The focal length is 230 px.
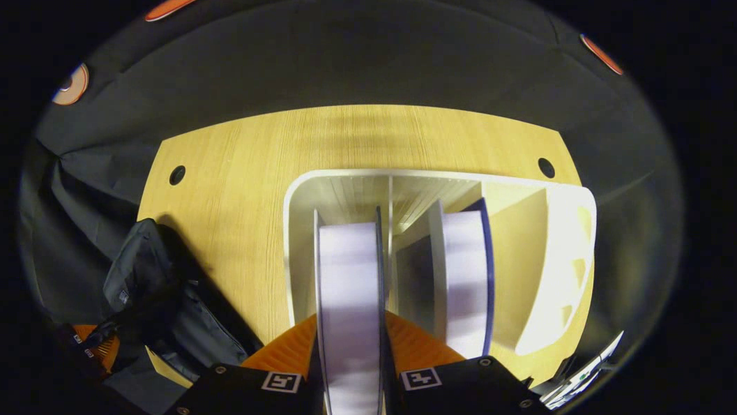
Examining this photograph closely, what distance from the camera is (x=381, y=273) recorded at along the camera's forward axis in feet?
0.39

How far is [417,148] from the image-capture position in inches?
14.62

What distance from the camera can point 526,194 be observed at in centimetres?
18.3

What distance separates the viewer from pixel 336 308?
0.11m

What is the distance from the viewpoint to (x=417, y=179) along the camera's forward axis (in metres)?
0.17

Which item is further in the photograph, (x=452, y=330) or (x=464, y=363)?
(x=452, y=330)

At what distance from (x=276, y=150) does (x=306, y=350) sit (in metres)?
0.38

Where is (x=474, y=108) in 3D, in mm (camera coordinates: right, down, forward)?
(220, -230, 379)

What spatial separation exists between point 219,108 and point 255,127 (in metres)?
0.10

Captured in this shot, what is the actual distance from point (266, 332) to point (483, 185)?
0.38 m

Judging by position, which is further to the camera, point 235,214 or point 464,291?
point 235,214

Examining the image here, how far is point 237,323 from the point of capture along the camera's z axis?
0.27 metres

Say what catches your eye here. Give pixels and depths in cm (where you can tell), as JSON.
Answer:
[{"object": "shelf", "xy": [301, 203], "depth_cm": 18.3}, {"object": "table", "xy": [231, 175], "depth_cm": 36.8}, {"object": "book", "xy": [348, 300], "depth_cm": 11.1}, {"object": "bag", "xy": [155, 293]}]

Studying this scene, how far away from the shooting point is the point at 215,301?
0.27 meters

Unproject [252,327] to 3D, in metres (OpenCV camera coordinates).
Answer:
(-0.191, 0.227, 0.287)

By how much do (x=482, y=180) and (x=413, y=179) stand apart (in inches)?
2.28

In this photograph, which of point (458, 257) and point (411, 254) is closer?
point (458, 257)

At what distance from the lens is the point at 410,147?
1.222 feet
